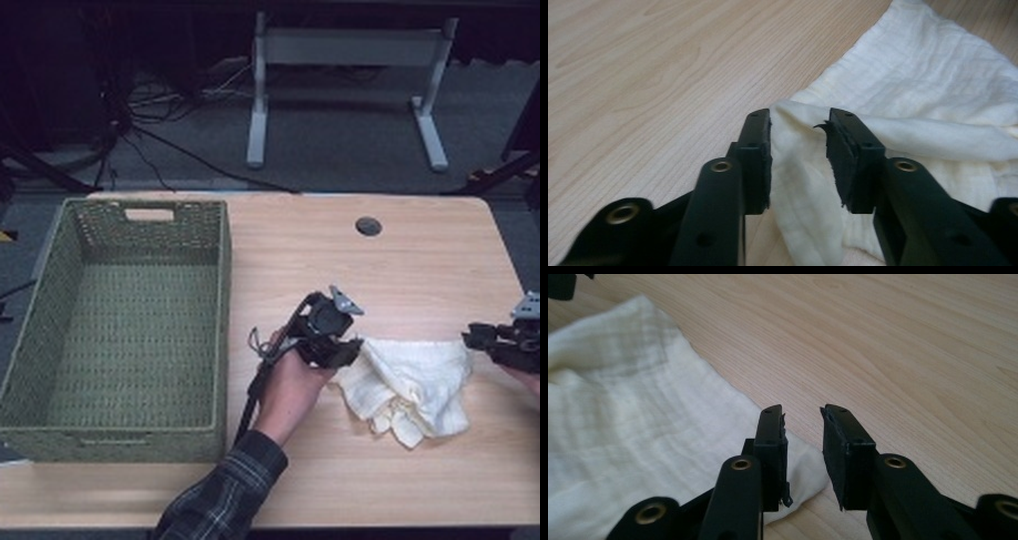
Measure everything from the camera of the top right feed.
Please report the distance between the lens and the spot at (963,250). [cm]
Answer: 4.6 cm
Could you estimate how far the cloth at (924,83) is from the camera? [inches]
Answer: 7.2 in
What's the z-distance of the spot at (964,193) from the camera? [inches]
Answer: 5.6 in
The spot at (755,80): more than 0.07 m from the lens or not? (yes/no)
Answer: yes
